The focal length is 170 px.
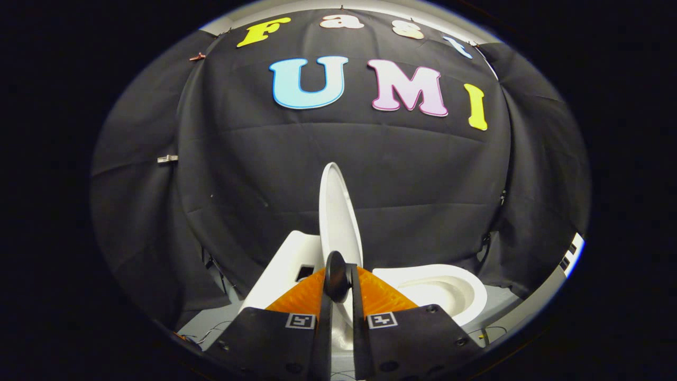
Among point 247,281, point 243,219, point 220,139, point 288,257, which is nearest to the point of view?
point 288,257

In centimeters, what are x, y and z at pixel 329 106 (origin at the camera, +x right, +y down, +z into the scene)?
(-5.4, -40.6, 58.4)

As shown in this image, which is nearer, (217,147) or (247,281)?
(217,147)

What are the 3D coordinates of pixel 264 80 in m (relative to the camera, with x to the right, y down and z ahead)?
(-0.336, -0.572, 0.512)

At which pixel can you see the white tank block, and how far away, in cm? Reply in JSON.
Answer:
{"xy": [282, 269], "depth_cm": 31.1}

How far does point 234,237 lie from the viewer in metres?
0.72

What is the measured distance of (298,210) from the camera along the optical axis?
2.273 ft

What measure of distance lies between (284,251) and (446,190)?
74.6 centimetres

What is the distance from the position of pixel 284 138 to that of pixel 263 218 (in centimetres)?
39.2

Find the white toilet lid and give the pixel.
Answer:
[338,211]

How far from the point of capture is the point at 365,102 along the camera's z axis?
1.939 ft

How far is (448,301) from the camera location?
1.442 ft

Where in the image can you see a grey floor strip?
(502, 310)

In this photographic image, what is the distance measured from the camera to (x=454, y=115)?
61.5 centimetres

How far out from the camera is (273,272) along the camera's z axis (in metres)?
0.29

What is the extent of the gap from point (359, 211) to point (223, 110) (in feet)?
2.61

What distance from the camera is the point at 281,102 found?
1.828 feet

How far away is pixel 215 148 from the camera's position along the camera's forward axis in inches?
22.77

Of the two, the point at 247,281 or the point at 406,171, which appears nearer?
the point at 406,171

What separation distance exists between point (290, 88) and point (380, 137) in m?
0.44
